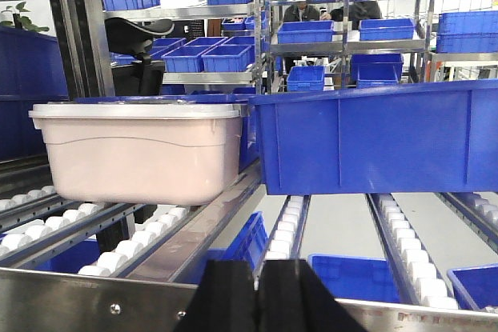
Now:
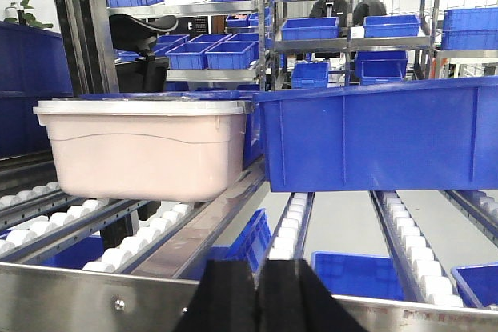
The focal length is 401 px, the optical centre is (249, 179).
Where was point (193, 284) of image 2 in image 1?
[188, 288]
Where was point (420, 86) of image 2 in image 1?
[415, 89]
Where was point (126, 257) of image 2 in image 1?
[121, 261]
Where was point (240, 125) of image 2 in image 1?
[236, 128]
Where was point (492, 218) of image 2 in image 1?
[487, 220]
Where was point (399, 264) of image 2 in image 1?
[394, 266]
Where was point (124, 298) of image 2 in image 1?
[120, 302]
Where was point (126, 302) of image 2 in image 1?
[122, 306]
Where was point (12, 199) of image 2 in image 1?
[7, 203]
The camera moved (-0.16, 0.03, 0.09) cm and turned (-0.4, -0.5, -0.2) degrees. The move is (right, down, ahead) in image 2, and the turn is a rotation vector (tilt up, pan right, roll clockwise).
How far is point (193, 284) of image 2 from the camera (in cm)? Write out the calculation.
In image 1: (188, 288)
Lens distortion: small
Corrected for the turn = (188, 288) rotated by (0.4, 0.5, 0.2) degrees = (191, 285)
Parallax in x = 191 - 193 = -2 px, too small to triangulate
Estimated depth ≈ 30.7 cm
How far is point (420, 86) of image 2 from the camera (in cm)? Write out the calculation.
In image 1: (415, 89)
Lens distortion: small
Corrected for the turn = (415, 89) rotated by (0.4, 0.5, 0.2) degrees = (420, 86)
Parallax in x = 420 - 420 = 0 px, too small to triangulate
Estimated depth ≈ 58.1 cm
